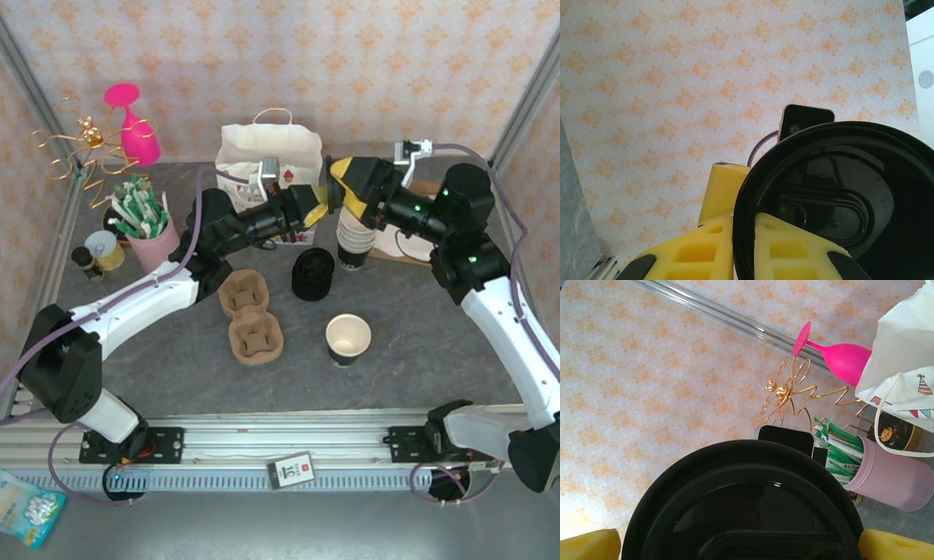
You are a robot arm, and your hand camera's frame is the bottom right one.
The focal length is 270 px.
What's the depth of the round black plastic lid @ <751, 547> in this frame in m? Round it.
0.08 m from the camera.

